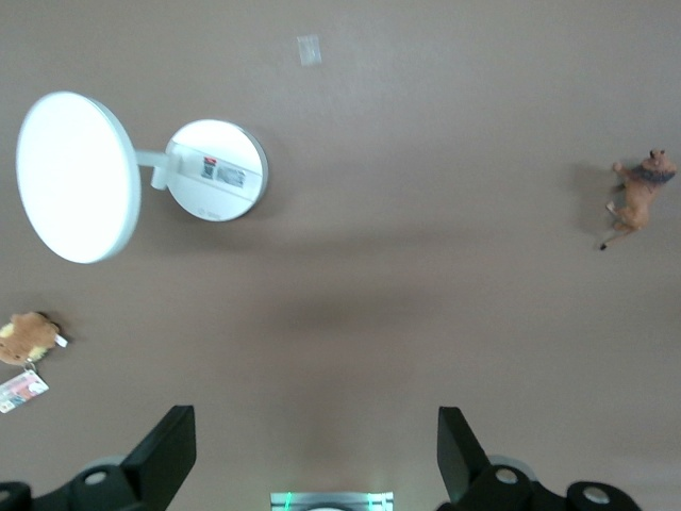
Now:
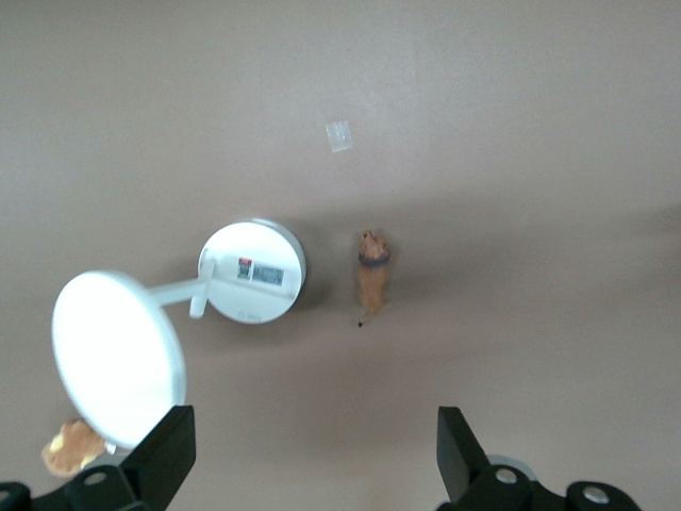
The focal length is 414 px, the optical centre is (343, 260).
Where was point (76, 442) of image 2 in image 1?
[26, 332]
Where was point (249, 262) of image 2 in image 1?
[214, 162]
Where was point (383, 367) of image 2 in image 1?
[332, 281]
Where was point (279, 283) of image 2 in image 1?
[240, 186]
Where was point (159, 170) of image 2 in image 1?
[133, 65]
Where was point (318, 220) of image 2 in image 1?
[283, 131]
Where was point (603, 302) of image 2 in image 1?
[534, 235]
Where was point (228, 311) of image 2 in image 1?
[188, 206]
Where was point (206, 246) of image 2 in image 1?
[174, 139]
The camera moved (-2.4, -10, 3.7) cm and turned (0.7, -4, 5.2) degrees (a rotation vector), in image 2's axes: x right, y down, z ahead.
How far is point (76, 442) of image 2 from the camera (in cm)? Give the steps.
Same point in image 1: (26, 332)
Lens distortion: small
Without the rotation = (26, 332) rotated by (-0.7, 4, -5.2) degrees = (76, 360)
Disparity in y = 360 − 442 = -82 px
Pixels from centre = 360 − 260 = 100 px
Depth = (focal length × move down − pixels from centre × move ahead) ÷ disparity = (414 × (-10) − 100 × 3.7) ÷ (-82) = (-4140 − 370) ÷ (-82) = -4510 ÷ (-82) = 55.0 cm
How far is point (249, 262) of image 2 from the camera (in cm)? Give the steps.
Same point in image 1: (214, 162)
Lens distortion: small
Without the rotation = (214, 162) rotated by (-0.7, 4, -5.2) degrees = (237, 180)
Disparity in y = 180 − 262 = -82 px
Pixels from centre = 180 − 260 = -80 px
Depth = (focal length × move down − pixels from centre × move ahead) ÷ disparity = (414 × (-10) − (-80) × 3.7) ÷ (-82) = (-4140 − (-296)) ÷ (-82) = -3844 ÷ (-82) = 46.9 cm
